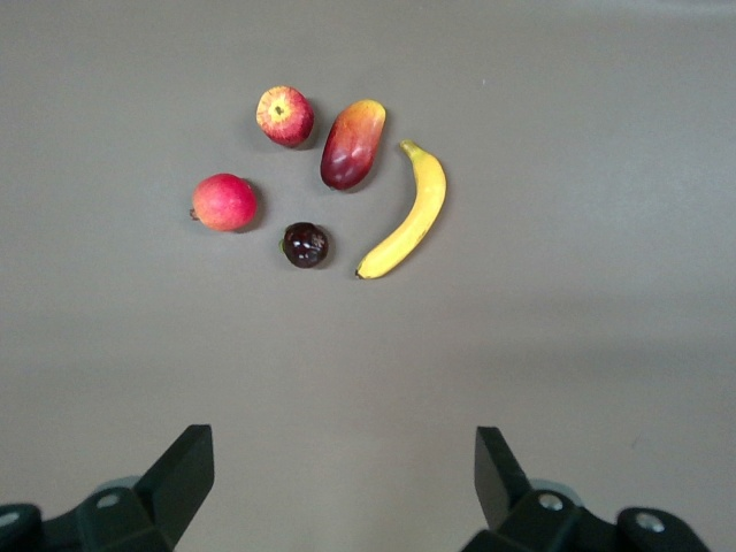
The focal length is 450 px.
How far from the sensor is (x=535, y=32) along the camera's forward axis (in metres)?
0.574

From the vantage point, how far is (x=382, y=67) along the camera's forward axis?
594 mm

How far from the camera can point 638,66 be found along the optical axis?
56.6cm

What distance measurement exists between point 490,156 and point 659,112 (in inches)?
8.67

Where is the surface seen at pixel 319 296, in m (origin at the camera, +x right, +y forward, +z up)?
(-0.074, 0.627, -0.021)

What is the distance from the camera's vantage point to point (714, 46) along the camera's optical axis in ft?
1.829

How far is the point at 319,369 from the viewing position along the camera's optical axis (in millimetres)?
636

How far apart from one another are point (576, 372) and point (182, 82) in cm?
67.7

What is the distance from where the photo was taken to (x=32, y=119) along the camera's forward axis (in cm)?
63.8

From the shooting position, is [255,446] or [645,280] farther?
[255,446]

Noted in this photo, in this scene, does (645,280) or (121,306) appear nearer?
(645,280)

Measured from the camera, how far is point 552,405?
610 millimetres

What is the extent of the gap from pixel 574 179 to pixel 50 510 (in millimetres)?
920

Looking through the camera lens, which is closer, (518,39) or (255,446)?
(518,39)

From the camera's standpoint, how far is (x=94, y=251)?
0.648 m

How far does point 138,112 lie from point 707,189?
0.776m

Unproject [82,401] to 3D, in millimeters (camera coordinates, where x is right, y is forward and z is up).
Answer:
(-440, 671, -184)

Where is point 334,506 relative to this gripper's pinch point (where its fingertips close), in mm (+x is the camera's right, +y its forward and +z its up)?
(-45, 487, -269)

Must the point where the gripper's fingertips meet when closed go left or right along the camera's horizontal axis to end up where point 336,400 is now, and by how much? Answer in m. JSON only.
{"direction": "left", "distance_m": 0.040}

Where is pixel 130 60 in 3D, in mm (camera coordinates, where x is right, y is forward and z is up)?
(-340, 622, 311)

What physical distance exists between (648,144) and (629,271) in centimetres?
16.7

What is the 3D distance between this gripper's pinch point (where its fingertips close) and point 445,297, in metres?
0.463

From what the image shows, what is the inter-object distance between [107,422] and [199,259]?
293mm

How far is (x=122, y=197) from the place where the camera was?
63.8 cm

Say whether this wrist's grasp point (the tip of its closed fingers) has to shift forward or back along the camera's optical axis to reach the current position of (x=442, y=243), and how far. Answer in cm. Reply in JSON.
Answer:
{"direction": "forward", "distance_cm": 44.2}
